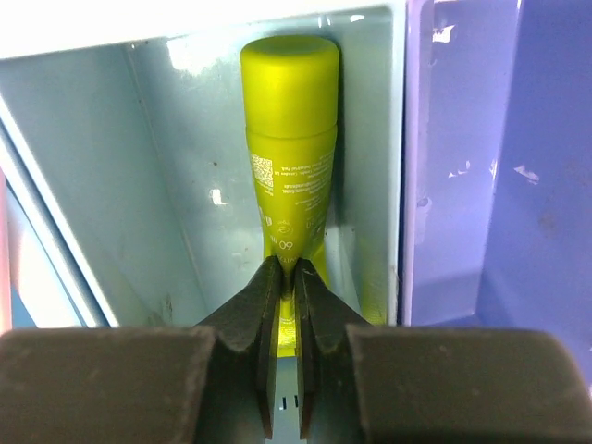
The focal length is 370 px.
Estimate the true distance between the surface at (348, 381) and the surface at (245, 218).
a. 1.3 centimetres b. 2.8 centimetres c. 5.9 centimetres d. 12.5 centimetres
d
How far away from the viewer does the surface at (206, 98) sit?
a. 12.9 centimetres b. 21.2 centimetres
a
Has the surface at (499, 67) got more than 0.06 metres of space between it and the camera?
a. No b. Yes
b
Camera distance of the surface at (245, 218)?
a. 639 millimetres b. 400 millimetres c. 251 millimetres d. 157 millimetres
d
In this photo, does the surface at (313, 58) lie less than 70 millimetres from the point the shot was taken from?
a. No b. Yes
a
